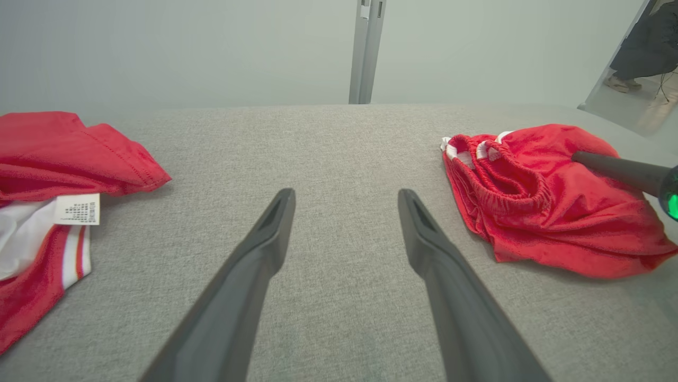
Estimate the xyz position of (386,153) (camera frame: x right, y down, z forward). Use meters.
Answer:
(0.057, -0.033, 0.301)

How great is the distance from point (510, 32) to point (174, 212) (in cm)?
96.4

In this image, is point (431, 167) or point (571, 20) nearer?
point (431, 167)

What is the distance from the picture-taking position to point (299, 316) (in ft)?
0.525

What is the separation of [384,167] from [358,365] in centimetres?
18.3

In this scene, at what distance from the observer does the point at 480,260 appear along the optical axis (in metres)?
0.198

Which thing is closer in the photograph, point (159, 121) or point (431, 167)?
point (431, 167)

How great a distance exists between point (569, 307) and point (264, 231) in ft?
0.739

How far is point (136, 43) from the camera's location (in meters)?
0.544

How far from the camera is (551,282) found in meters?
0.190

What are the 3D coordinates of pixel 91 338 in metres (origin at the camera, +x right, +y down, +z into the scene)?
(-0.142, 0.090, 0.140)

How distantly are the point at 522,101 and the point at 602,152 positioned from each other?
0.825 meters

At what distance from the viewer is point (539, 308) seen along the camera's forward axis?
0.176 meters

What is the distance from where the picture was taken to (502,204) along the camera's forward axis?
0.671 ft

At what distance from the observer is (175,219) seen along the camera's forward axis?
207 mm

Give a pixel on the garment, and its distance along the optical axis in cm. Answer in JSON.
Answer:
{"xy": [540, 207], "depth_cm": 19.6}

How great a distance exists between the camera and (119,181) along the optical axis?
0.663 feet

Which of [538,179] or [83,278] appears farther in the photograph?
[538,179]
